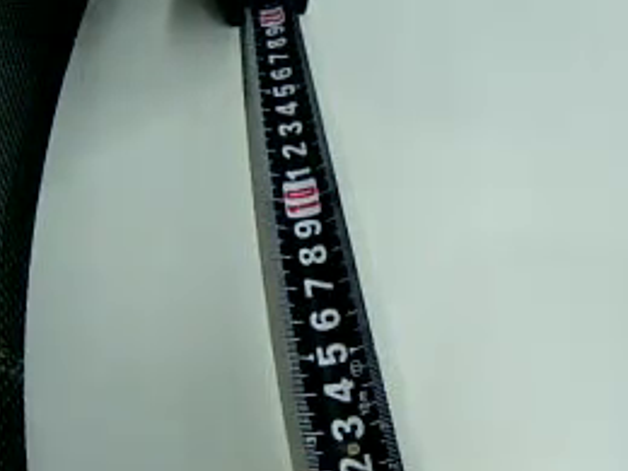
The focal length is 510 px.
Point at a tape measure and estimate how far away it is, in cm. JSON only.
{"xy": [329, 373], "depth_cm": 13.4}
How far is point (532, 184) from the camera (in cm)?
16.9
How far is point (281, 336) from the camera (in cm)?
14.5
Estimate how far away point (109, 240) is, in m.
0.165
